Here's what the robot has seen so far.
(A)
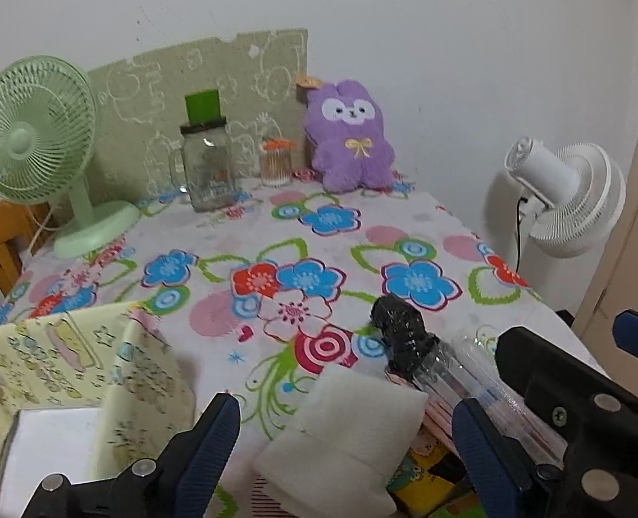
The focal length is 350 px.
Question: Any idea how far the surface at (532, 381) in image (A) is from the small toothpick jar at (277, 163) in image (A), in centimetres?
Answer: 54.5

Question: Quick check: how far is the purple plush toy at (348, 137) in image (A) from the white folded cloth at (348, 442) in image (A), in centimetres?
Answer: 47.0

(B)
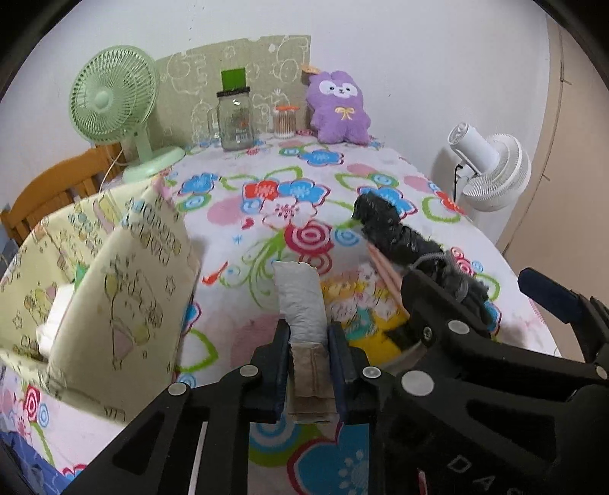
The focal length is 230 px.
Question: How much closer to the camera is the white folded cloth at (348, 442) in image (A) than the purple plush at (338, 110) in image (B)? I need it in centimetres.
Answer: 26.5

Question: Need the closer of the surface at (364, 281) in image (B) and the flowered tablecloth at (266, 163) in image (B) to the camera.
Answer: surface at (364, 281) in image (B)

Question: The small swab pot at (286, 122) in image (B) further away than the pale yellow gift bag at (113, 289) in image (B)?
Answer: Yes

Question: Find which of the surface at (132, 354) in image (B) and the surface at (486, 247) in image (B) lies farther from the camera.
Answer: surface at (486, 247) in image (B)

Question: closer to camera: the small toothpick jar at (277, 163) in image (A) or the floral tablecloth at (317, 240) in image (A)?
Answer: floral tablecloth

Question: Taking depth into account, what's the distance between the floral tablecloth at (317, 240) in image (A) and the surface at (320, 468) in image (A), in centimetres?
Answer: 30.0

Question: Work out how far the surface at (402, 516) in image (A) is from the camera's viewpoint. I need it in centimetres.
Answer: 14.2

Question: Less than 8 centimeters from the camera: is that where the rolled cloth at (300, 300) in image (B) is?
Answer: No

